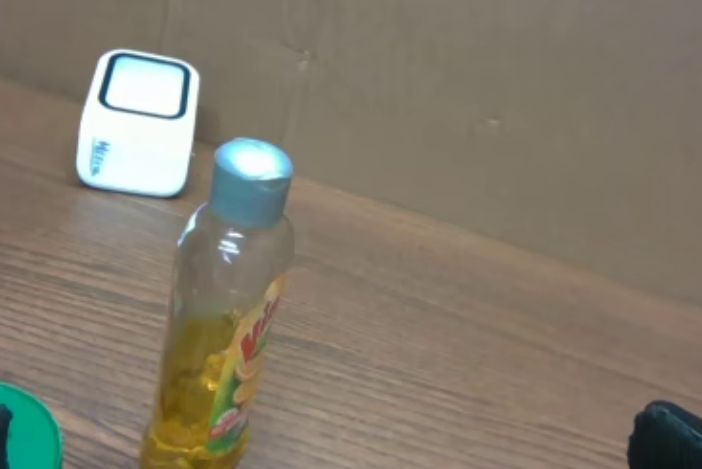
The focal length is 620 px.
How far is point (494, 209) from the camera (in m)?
0.62
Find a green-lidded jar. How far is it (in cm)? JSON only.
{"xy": [37, 445], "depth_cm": 19.4}
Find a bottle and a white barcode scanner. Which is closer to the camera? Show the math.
Bottle: at (236, 242), depth ≈ 23.9 cm
White barcode scanner: at (138, 117), depth ≈ 51.0 cm
Comparison: 23.9 < 51.0
Closer to the camera: bottle
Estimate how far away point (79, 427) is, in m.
0.30
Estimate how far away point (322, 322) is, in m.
0.43
